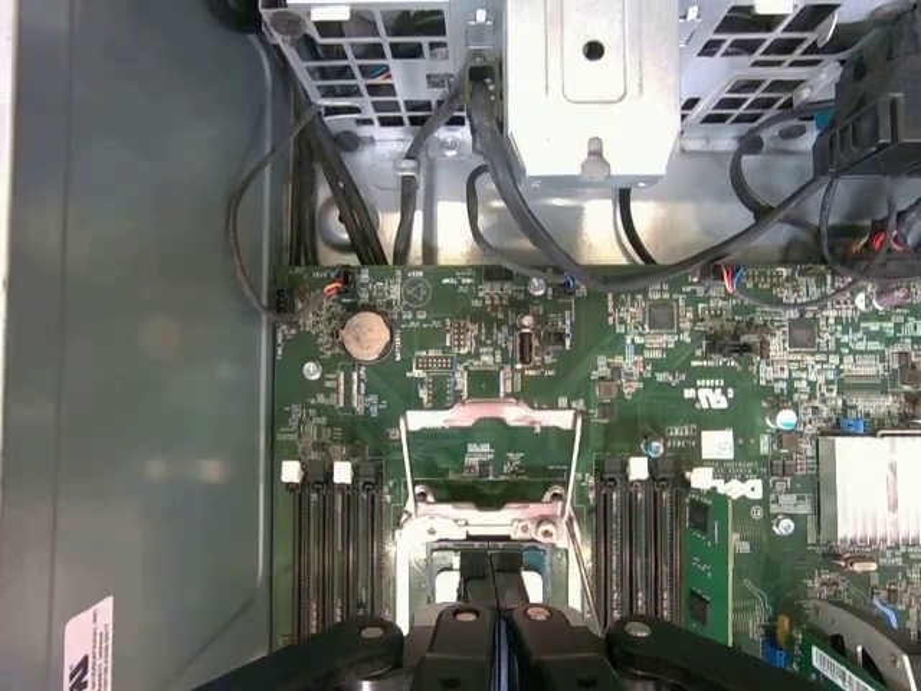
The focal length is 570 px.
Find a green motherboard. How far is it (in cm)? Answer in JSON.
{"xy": [701, 396], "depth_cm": 23.5}
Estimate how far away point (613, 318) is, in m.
0.238
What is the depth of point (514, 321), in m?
0.239
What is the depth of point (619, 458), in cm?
22.0
